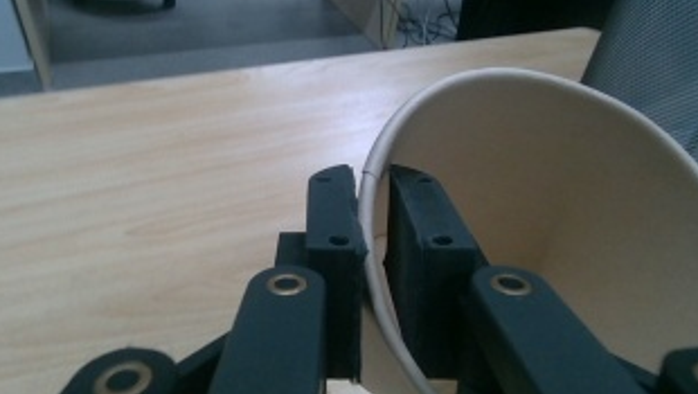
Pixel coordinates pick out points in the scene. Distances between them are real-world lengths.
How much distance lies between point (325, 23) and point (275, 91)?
162.6cm

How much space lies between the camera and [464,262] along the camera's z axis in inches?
3.05

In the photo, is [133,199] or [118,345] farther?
[133,199]

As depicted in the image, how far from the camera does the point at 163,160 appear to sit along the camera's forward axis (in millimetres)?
360

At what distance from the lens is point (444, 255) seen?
0.08 metres

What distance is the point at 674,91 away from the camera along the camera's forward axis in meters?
0.33

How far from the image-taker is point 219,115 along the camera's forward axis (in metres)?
0.41

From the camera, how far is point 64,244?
29.2 centimetres

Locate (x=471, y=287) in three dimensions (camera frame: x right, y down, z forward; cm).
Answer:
(1.8, 1.3, 7.2)

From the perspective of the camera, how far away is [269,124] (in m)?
0.41

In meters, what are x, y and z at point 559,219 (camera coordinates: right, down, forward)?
(0.075, 0.008, 0.180)

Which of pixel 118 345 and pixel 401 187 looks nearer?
pixel 401 187

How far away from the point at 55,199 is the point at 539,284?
0.33m

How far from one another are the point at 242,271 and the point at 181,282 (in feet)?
0.12

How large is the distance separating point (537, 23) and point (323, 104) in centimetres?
128.0

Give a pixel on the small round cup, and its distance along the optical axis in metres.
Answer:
(564,248), 0.181 metres

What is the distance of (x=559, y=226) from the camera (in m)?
0.18

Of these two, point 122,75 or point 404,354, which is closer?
point 404,354
